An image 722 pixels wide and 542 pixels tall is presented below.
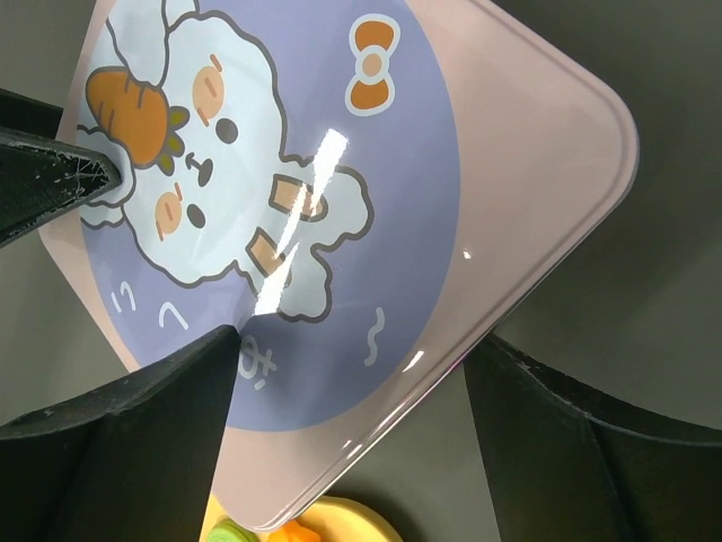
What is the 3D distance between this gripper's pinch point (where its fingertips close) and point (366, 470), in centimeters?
9.4

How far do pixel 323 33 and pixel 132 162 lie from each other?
0.092 meters

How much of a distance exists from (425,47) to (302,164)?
46mm

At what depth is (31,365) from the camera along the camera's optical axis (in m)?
0.374

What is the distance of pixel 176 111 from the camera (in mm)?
155

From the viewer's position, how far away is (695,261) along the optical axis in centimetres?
13.4

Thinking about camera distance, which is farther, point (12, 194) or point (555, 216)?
point (12, 194)

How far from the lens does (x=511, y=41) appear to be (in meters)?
0.100

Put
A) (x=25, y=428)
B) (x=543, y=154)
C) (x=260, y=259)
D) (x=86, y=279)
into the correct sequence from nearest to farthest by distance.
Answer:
(x=25, y=428) < (x=543, y=154) < (x=260, y=259) < (x=86, y=279)

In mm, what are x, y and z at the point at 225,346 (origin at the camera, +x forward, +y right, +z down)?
(131, -40, 21)

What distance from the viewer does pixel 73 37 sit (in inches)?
10.98

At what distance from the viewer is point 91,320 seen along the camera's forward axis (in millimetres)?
314

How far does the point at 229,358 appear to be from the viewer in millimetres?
137

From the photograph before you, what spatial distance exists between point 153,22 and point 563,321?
0.178m

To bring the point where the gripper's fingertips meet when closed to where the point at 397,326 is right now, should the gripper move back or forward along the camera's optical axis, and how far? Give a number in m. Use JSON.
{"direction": "back", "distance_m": 0.027}

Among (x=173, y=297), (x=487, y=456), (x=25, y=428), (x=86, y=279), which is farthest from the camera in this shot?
(x=86, y=279)

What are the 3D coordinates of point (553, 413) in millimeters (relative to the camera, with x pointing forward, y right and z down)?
(83, 36, 26)

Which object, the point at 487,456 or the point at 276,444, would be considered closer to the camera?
the point at 487,456

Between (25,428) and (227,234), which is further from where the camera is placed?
(227,234)

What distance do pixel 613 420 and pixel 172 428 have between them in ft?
0.284

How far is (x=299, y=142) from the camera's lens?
131 millimetres

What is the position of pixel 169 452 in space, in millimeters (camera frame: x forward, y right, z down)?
(94, -41, 38)

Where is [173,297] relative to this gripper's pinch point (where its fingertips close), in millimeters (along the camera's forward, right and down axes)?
(16, -67, -12)

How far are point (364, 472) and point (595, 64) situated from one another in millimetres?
189

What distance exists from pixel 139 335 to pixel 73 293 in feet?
0.620

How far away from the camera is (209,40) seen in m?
0.143

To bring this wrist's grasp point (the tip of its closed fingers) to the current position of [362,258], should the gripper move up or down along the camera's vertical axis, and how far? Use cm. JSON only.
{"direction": "up", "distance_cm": 2.5}
